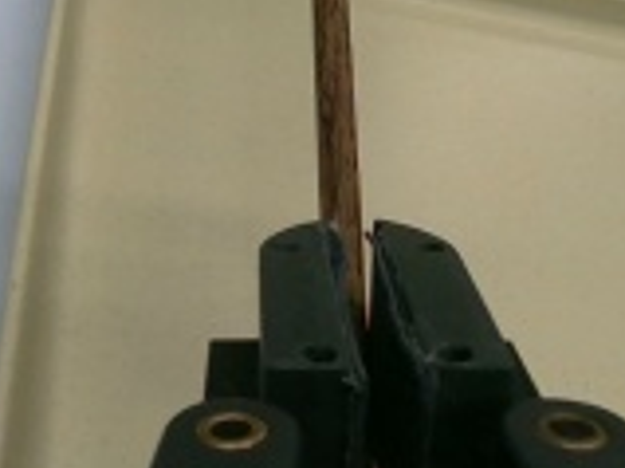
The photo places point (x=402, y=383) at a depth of 3.3 in.
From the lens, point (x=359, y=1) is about 9.8 in away.
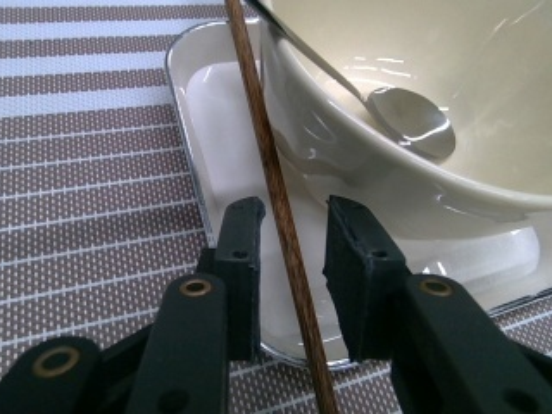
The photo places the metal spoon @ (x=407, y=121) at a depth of 6.4 in.
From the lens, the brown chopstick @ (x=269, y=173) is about 5.0 in away.
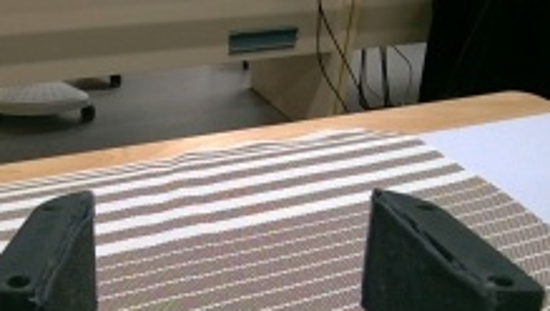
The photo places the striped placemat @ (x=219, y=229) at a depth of 14.1 in.
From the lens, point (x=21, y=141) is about 65.2 in away.
